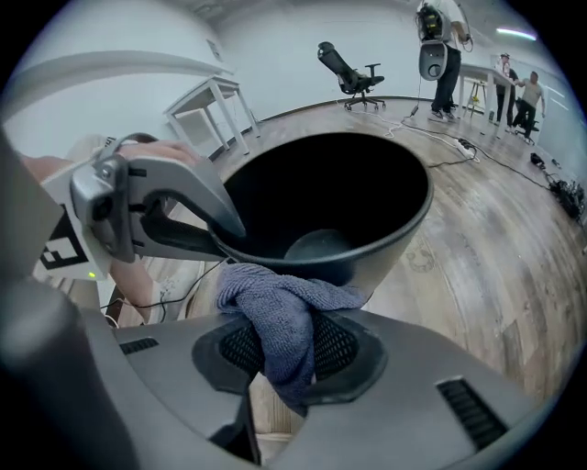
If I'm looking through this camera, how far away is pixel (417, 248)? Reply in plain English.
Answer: Measured from the camera, pixel (417, 248) is 0.265 m away.
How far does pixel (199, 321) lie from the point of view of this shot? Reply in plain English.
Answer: The distance between the lens and pixel (199, 321) is 0.063 m.
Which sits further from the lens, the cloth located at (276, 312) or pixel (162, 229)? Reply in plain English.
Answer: Measured from the camera, the farther of pixel (162, 229) and the cloth located at (276, 312) is pixel (162, 229).
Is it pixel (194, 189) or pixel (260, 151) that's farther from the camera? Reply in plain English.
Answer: Of pixel (194, 189) and pixel (260, 151), the more remote from the camera is pixel (260, 151).
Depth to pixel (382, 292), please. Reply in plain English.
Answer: Looking through the camera, pixel (382, 292) is about 0.241 m away.
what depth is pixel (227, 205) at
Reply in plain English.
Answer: Looking through the camera, pixel (227, 205) is about 0.110 m away.
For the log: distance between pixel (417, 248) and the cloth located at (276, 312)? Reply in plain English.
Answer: The segment joining pixel (417, 248) and the cloth located at (276, 312) has a length of 0.365 m.
